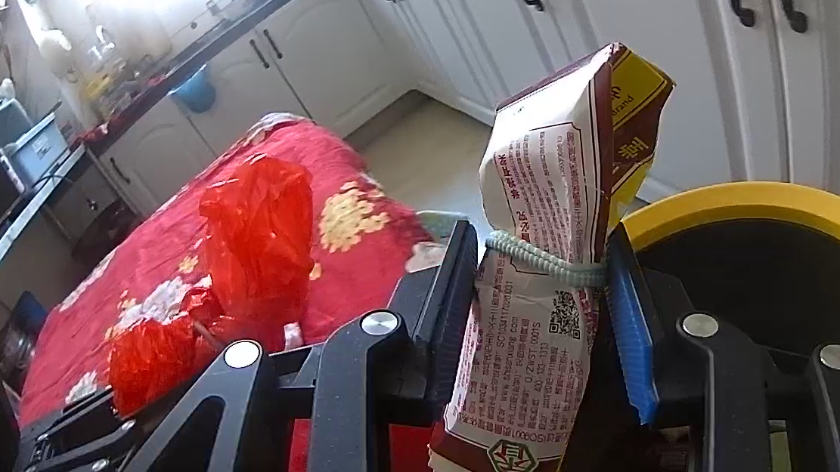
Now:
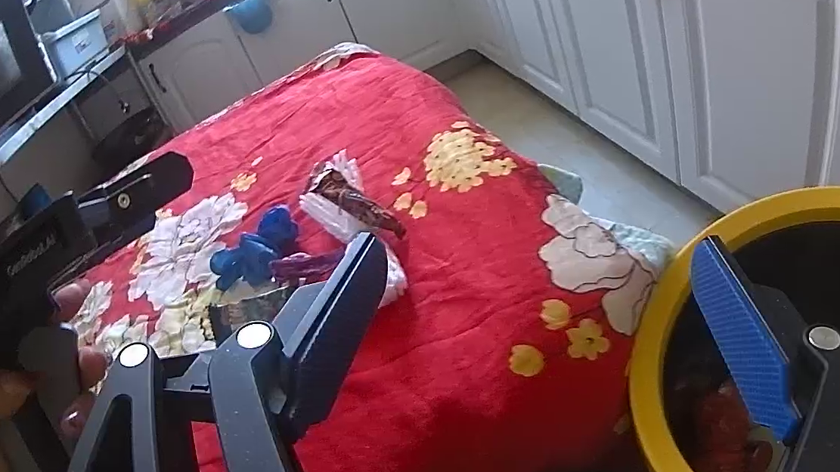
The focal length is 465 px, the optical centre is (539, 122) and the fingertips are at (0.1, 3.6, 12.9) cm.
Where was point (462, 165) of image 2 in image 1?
[345, 225]
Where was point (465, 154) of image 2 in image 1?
[348, 214]
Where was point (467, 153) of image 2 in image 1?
[349, 213]
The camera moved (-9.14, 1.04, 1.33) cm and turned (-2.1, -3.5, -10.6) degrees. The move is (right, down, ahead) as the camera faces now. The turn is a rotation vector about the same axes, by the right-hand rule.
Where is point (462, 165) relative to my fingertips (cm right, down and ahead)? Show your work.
Same point in image 1: (345, 225)
Lens distortion: too large to triangulate
Depth ≈ 35.3 cm
Right of the camera = (x − centre x) × depth ÷ focal length = (462 − 539) × 35.3 ÷ 465 = -5.8 cm
Down from the camera = (y − centre y) × depth ÷ focal length = (165 − 122) × 35.3 ÷ 465 = 3.3 cm
From the fingertips = (right, down, depth) − fingertips = (-5.8, 3.3, 35.3) − (0.1, 3.6, 12.9) = (-5.9, -0.3, 22.4) cm
Between the fingers? no
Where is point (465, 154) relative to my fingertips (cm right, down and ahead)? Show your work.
Same point in image 1: (348, 214)
Lens distortion: too large to triangulate
Depth ≈ 36.4 cm
Right of the camera = (x − centre x) × depth ÷ focal length = (465 − 539) × 36.4 ÷ 465 = -5.8 cm
Down from the camera = (y − centre y) × depth ÷ focal length = (154 − 122) × 36.4 ÷ 465 = 2.5 cm
From the fingertips = (right, down, depth) − fingertips = (-5.8, 2.5, 36.4) − (0.1, 3.6, 12.9) = (-5.9, -1.1, 23.5) cm
Between the fingers? no
